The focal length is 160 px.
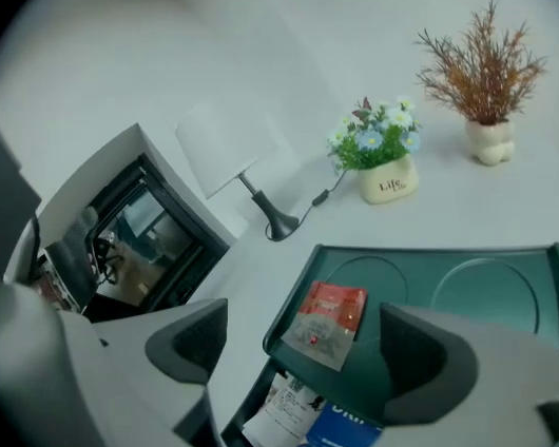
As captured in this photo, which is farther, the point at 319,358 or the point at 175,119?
the point at 175,119

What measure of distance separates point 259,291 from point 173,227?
1.39 m

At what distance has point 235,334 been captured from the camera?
26.7 centimetres

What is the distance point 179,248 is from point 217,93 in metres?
1.29

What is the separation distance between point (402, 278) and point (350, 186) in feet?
1.15

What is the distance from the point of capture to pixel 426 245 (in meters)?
0.16

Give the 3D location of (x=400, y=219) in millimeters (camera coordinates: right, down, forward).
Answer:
(203, -7, 223)

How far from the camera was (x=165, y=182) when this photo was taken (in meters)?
0.71

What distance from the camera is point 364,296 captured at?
0.377 feet

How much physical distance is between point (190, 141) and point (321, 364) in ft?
1.30

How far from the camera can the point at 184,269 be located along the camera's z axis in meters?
1.25

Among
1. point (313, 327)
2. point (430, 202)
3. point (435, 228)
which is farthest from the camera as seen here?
point (430, 202)

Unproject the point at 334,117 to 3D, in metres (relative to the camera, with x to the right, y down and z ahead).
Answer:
(0.235, -0.479, 0.607)

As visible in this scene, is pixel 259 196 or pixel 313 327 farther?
pixel 259 196

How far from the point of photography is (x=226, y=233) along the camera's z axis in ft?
2.30

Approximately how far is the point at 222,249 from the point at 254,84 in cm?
91.4

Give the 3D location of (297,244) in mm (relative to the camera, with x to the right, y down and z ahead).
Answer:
(43, 48, 366)

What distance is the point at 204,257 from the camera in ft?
4.28

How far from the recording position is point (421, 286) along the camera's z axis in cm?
8.8

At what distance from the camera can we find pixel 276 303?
0.881 feet

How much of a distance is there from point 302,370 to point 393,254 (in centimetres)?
13.2

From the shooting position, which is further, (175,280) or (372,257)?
(175,280)

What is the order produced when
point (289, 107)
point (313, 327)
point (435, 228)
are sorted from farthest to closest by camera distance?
point (289, 107) > point (435, 228) > point (313, 327)
